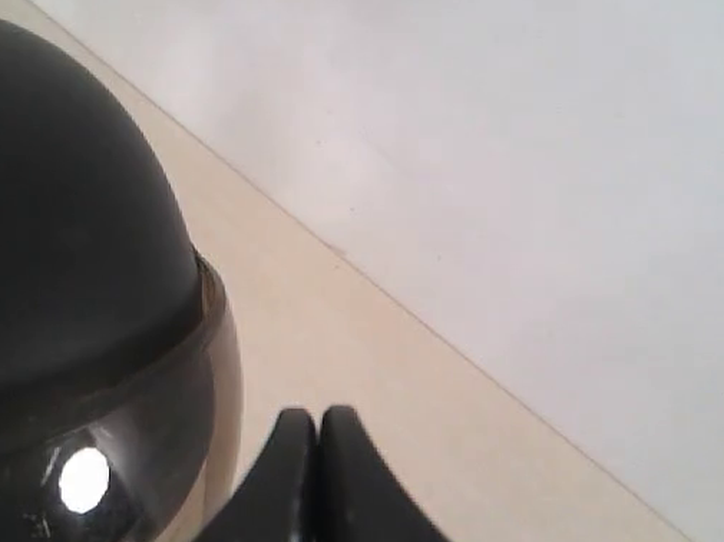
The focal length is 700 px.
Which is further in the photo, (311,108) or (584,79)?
(311,108)

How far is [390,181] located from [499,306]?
0.158 metres

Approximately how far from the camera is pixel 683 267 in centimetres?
55.6

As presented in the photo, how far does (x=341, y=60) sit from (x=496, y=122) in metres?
0.146

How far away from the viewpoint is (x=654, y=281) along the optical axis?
1.896 feet

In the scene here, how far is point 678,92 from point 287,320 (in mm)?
389

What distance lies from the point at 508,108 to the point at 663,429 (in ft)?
1.086

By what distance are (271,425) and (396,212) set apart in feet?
0.756

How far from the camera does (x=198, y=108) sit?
0.743 metres

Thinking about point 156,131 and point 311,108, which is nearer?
point 311,108

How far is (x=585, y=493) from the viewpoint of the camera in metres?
0.702

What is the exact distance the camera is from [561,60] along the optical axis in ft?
1.687

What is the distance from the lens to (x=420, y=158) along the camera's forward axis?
628 millimetres

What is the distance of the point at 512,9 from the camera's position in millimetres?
510

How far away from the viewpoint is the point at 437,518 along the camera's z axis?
629mm

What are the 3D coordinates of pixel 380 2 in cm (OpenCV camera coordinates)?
(1.4, -21.2, 56.1)

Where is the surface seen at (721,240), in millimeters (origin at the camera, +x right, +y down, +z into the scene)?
(258, -22, 527)

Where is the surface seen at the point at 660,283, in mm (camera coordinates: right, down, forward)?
(235, 10, 575)

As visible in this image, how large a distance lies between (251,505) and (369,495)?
0.014 meters

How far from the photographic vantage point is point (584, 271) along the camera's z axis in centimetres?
60.7

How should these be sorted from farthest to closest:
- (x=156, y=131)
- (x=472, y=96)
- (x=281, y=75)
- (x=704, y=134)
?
(x=156, y=131) > (x=281, y=75) > (x=472, y=96) > (x=704, y=134)

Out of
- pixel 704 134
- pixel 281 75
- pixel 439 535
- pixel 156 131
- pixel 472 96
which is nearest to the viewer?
pixel 439 535

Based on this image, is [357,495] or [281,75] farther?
[281,75]
